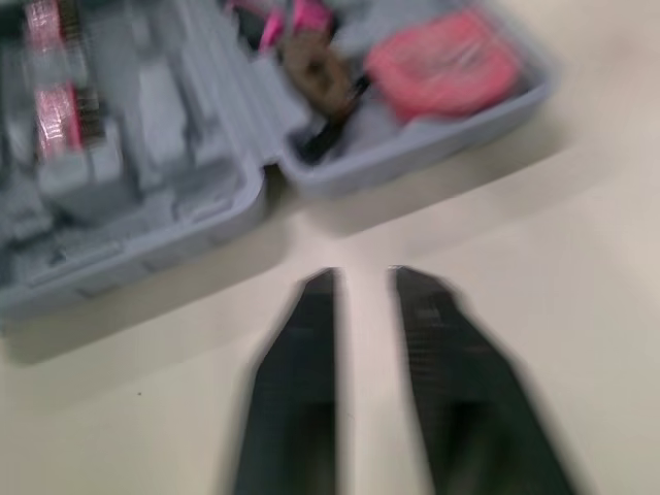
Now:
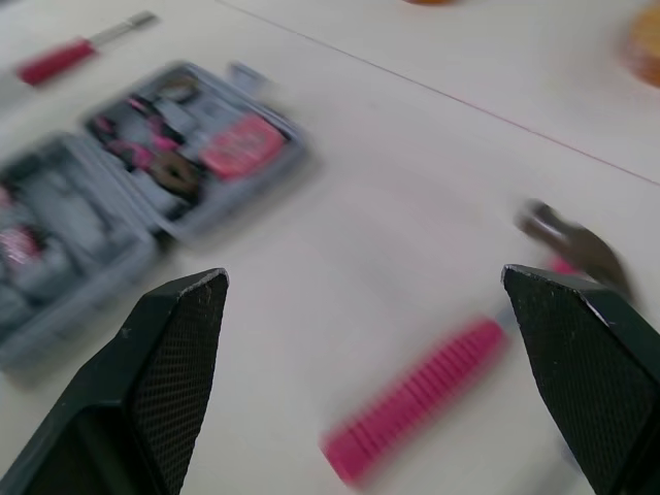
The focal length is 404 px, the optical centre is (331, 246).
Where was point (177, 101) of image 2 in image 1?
out of view
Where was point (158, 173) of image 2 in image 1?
[294, 68]
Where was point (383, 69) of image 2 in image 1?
out of view
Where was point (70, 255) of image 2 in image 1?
[128, 158]
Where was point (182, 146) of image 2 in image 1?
[335, 31]
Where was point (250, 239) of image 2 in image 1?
[419, 234]
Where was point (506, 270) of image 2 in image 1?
on the gripper
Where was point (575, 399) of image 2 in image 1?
on the gripper
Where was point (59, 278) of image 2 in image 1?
[104, 194]
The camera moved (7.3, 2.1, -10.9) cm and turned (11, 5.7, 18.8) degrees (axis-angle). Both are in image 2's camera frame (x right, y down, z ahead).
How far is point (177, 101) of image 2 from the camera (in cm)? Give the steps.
Match in image 1: out of view, so can't triangulate
Depth ≈ 36.2 cm
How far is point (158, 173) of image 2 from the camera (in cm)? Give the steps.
Match in image 1: (294, 68)
Lens distortion: small
Corrected for the turn = (294, 68) rotated by (-11, -5.7, -18.8) degrees = (216, 177)
Parallax in x = 216 − 158 = 58 px
Pixels from centre = 216 − 331 = -115 px
Depth = (focal length × move right − pixels from centre × move ahead) ÷ parallax = (404 × 7.3 − (-115) × (-10.9)) ÷ 58 = (2949.2 − 1253.5) ÷ 58 = 1695.7 ÷ 58 = 29.2 cm
